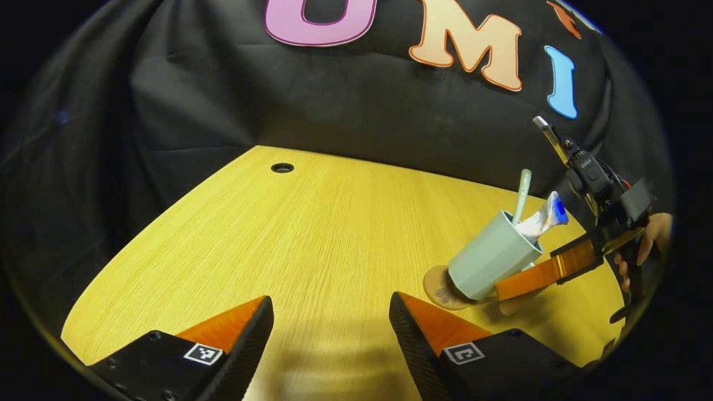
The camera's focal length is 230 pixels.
- Is the separation between point (322, 62) and the camera under 8.4 in? Answer yes or no.
= No.
- Is the separation between point (191, 94) and the camera under 31 in? Answer yes or no.
= Yes.
- Is the separation between point (372, 290) and the camera under 20 in? Answer yes or no.
= Yes.
- Is the separation between point (215, 77) and the camera under 10 in? Answer yes or no.
= No.
- Is the separation between point (461, 86) and the camera under 10 in? Answer yes or no.
= No.
- Is the separation between point (308, 149) and the camera under 54 in? Answer yes or no.
= Yes.
- What's the distance from my viewpoint to point (206, 129) in inches?
= 19.2
- Estimate, in the real 3D scene, the distance from point (206, 129) to point (461, 86). Report lengths in inches.
= 26.7
